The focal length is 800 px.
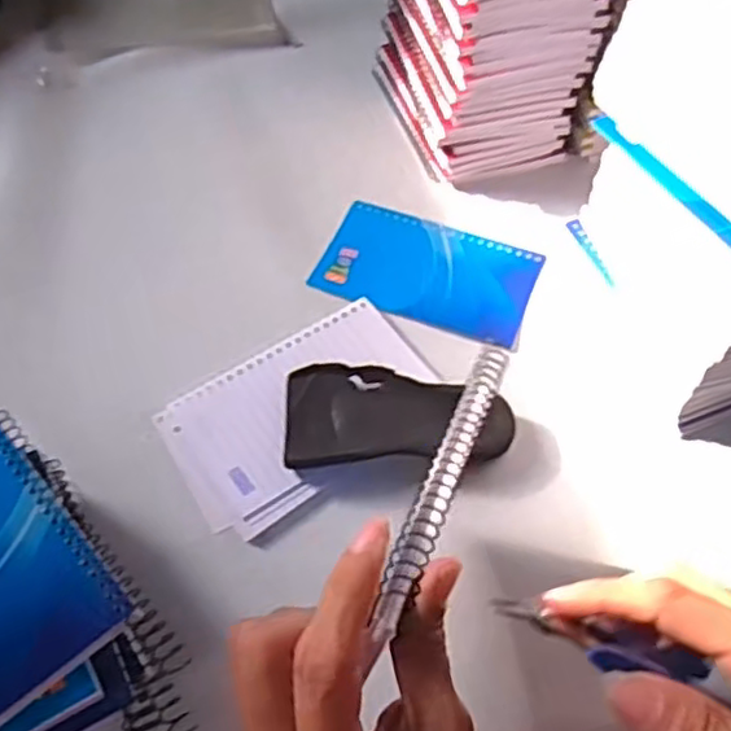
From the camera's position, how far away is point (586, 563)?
39.1cm

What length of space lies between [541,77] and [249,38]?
0.23m

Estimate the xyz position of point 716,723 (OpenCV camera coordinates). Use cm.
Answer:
(10.7, 10.9, 24.0)

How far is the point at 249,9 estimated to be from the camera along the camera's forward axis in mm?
623

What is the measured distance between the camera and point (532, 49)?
0.48 m

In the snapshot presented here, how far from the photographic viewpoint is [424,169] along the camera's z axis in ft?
1.79

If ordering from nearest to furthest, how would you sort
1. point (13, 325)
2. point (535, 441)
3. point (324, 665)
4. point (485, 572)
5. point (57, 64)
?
point (324, 665) → point (485, 572) → point (535, 441) → point (13, 325) → point (57, 64)

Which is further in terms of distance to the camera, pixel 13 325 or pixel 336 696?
pixel 13 325

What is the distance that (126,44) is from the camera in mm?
599

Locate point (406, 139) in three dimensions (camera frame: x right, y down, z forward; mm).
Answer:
(28, -156, 560)

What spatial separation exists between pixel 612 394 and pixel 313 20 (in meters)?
0.39

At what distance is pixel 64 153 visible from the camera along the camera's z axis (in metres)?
0.54

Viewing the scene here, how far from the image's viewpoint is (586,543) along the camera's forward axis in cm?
39.8

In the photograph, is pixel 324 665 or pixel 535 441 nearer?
pixel 324 665

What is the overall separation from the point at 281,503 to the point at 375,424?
64 millimetres

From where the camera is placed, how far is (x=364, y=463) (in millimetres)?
418

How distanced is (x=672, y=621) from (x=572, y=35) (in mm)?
348

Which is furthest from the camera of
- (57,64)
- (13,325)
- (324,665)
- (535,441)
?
(57,64)

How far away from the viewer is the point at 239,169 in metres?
0.54

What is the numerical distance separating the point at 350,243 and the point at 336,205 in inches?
1.35

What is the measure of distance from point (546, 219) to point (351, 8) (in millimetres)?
262

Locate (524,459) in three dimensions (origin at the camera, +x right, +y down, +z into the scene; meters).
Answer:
(0.085, 0.050, 0.425)

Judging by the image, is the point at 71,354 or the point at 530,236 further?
the point at 530,236
